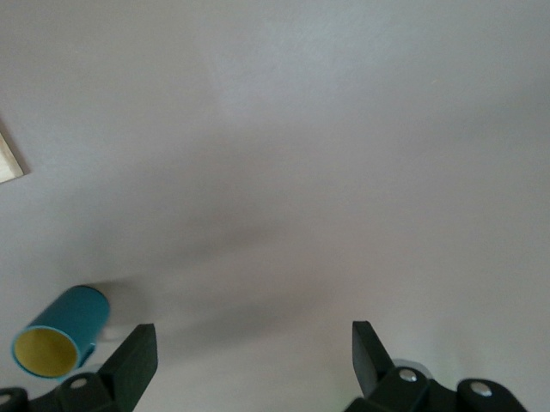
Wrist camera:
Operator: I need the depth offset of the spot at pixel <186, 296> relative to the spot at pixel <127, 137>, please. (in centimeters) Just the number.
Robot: 7.7
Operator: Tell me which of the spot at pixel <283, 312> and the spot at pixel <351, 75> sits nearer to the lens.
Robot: spot at pixel <351, 75>
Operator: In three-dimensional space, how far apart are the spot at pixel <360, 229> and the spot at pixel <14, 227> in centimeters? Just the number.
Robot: 48.3
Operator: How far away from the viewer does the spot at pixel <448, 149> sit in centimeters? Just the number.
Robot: 44.4
